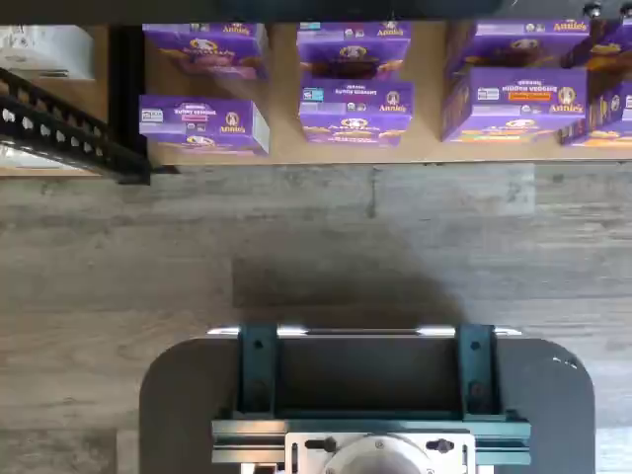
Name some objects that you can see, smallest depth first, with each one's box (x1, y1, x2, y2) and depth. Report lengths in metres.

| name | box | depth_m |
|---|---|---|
| purple Annie's box | [443, 67, 587, 143] | 0.726 |
| purple Annie's box | [299, 79, 413, 146] | 0.732 |
| purple Annie's box | [139, 95, 270, 155] | 0.735 |
| purple Annie's box | [445, 20, 590, 78] | 0.773 |
| purple Annie's box | [297, 21, 411, 79] | 0.774 |
| purple Annie's box | [560, 82, 632, 147] | 0.780 |
| white box | [0, 25, 94, 80] | 0.795 |
| purple Annie's box | [143, 23, 268, 79] | 0.799 |
| purple Annie's box | [567, 18, 632, 73] | 0.846 |

